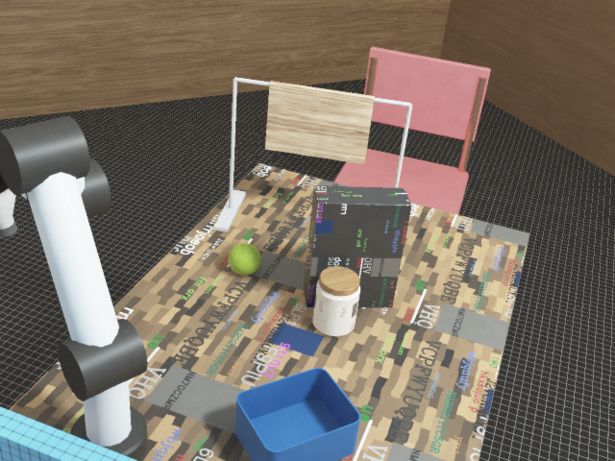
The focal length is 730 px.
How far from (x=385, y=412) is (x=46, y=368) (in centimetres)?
150.0

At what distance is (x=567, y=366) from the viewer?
2507mm

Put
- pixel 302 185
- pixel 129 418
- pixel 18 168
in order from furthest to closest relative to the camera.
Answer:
1. pixel 302 185
2. pixel 129 418
3. pixel 18 168

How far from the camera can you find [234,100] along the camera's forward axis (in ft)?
4.698

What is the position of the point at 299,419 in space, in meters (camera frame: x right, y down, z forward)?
(-0.012, 0.283, 1.091)

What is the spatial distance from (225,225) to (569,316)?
172.9 centimetres

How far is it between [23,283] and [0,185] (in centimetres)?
172.5

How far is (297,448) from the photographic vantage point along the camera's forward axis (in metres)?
0.973

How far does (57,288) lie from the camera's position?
893mm

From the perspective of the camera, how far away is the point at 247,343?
1.228m

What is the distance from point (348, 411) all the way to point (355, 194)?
373 mm

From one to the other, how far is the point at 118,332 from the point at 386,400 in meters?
0.448

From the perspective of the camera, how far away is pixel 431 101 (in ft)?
8.447

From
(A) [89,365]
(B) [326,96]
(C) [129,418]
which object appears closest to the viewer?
(A) [89,365]

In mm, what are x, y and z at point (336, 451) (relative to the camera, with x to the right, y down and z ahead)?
(41, 312, 1025)

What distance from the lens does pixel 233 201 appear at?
1.594m

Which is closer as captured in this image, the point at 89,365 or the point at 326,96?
the point at 89,365

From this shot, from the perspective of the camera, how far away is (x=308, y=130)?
143.3 centimetres

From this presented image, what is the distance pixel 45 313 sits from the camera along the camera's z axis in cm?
249.9

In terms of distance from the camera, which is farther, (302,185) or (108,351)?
(302,185)

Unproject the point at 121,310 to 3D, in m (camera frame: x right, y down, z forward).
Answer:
(-0.325, 0.140, 1.270)

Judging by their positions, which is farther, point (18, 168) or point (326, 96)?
point (326, 96)

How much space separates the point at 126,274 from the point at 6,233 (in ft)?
5.123
